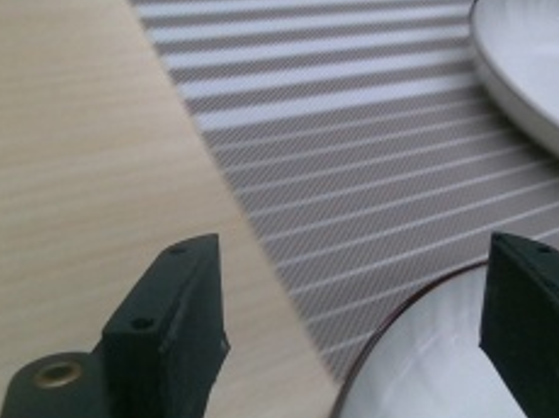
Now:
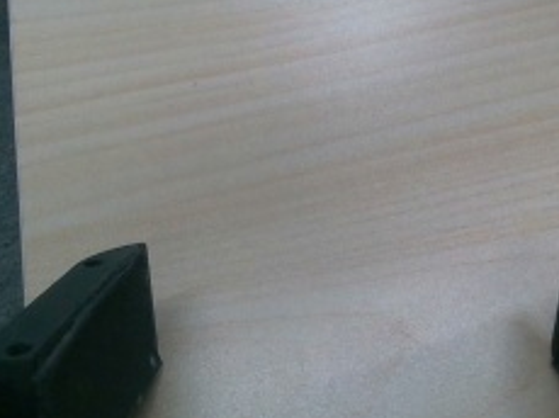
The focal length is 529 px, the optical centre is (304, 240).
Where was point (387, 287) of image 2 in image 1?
out of view
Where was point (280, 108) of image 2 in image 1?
out of view
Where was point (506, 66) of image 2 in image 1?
hidden
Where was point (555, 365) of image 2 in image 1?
on the gripper
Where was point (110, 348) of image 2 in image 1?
on the gripper
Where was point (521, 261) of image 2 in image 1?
out of view
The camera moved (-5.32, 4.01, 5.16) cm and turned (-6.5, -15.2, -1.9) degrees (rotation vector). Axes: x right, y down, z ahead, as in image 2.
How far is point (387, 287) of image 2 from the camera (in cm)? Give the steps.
In image 1: out of view, so can't triangulate
Depth by eye ≈ 11.1 cm
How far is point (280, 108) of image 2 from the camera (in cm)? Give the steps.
In image 1: out of view, so can't triangulate
Depth by eye ≈ 13.5 cm
